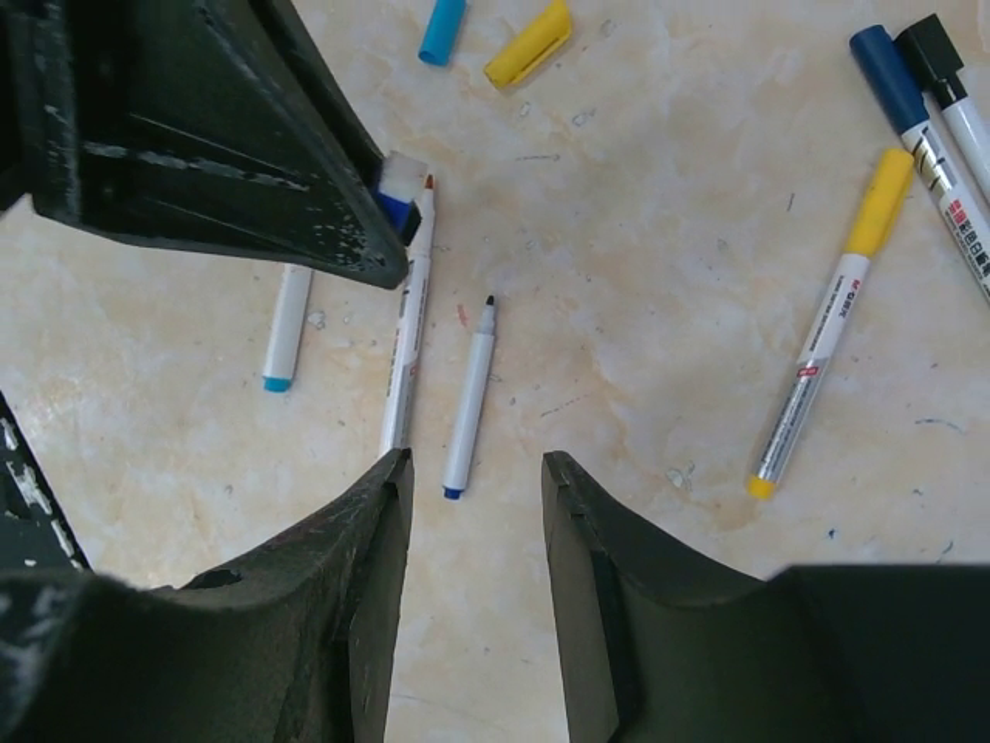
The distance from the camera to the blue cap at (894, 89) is 22.6 cm.
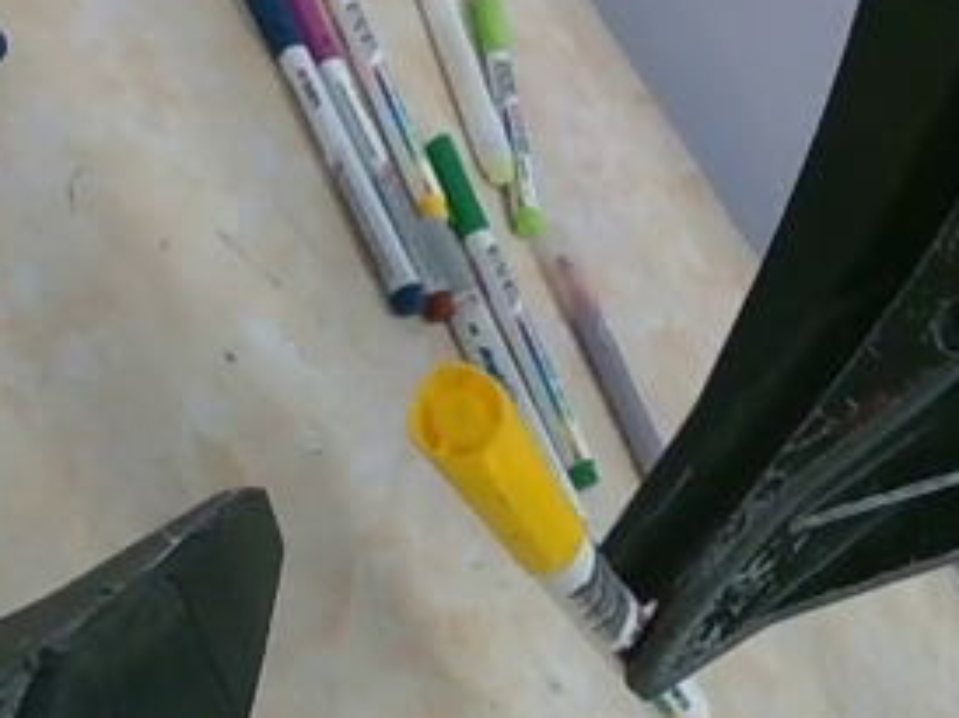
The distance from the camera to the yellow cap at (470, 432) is 15.8 cm.
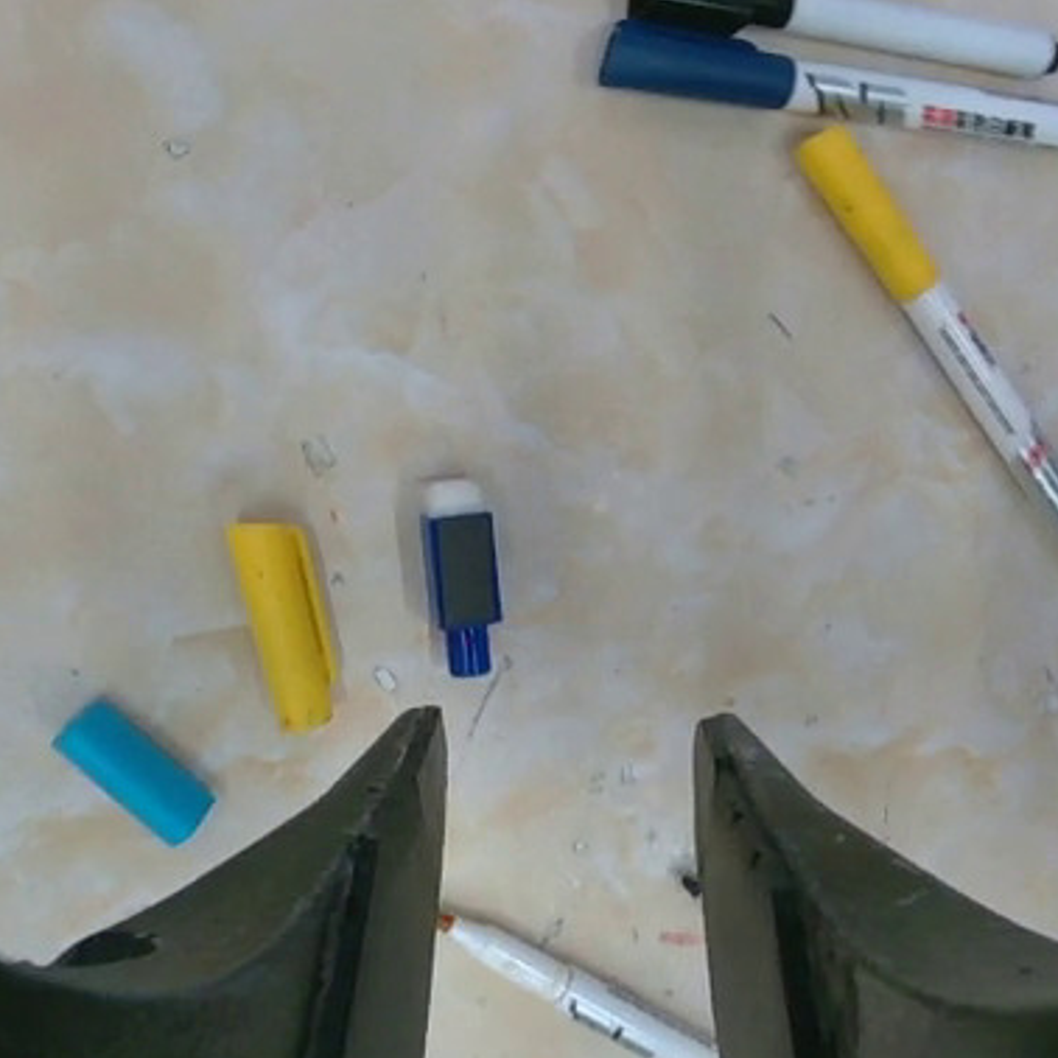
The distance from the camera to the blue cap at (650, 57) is 21.8 cm.
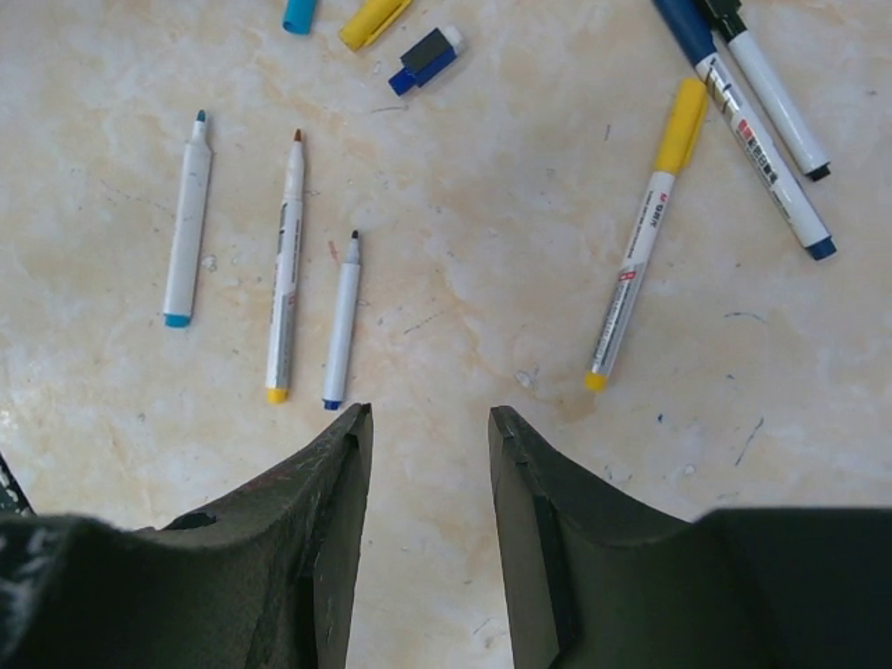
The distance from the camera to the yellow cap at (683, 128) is 23.5 cm.
